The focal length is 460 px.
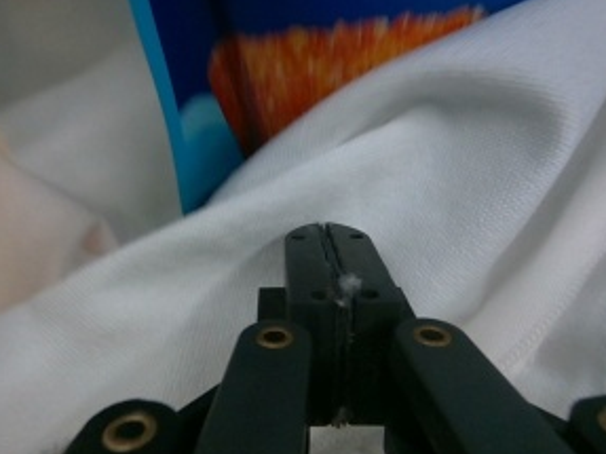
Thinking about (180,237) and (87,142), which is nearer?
(180,237)

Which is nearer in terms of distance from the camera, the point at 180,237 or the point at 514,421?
the point at 514,421

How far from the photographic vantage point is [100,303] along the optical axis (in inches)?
4.79

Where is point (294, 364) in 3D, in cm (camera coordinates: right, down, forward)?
(-0.1, 2.0, 6.7)

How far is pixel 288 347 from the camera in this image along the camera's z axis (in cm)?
7.0

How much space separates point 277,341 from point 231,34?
119 millimetres

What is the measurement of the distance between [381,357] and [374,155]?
0.074 meters

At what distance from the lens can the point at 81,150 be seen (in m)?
0.169

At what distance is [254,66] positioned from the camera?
0.526 feet

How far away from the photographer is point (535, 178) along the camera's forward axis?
0.127 m

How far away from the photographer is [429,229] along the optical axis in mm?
131

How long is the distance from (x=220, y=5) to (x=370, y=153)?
0.235 feet

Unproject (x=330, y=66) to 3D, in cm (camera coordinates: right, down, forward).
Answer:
(0.9, -5.5, 15.8)

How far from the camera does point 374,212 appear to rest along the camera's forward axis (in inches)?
5.34

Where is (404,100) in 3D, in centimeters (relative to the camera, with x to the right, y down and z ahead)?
(3.1, -3.9, 14.1)

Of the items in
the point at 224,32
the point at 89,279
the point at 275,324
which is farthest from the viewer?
the point at 224,32

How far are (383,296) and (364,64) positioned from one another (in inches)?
4.02

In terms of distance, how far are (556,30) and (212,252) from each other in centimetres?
13.1

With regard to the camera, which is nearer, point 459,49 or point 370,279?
point 370,279

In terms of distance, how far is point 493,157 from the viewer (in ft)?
0.440

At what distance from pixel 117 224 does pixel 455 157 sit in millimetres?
121

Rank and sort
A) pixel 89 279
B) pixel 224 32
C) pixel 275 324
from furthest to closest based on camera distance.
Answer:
1. pixel 224 32
2. pixel 89 279
3. pixel 275 324

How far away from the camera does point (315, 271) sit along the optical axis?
90 mm
